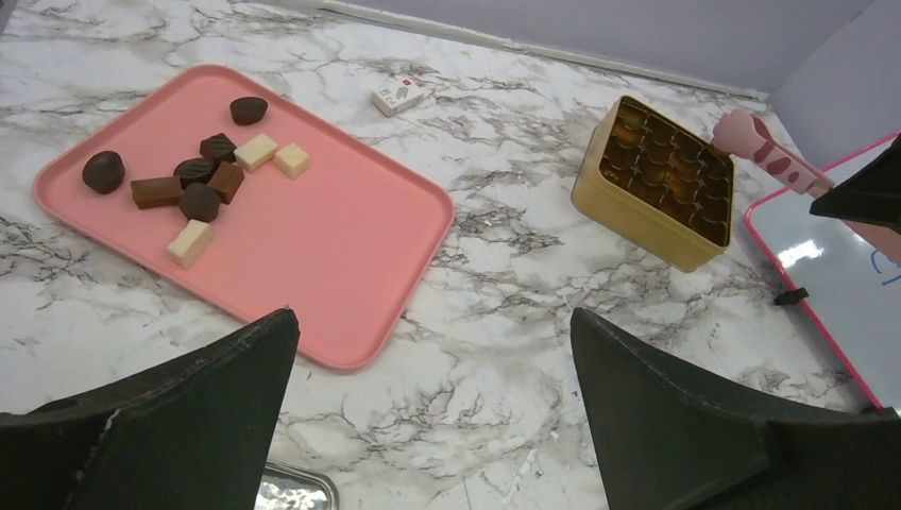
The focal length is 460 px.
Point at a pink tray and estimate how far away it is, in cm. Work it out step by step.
Location: (351, 244)
Endpoints: (108, 124), (414, 293)
Size in the image = √((414 - 108)² + (293 - 124)²) = 350 px
Physical size ≈ 31.0 cm
Depth = focal length · physical size / size in the image = 460 · 31.0 / 350 = 40.7 cm
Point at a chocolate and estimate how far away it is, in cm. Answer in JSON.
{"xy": [197, 175], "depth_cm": 39.9}
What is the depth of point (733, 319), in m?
0.548
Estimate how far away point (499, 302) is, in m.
0.455
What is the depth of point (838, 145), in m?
0.788
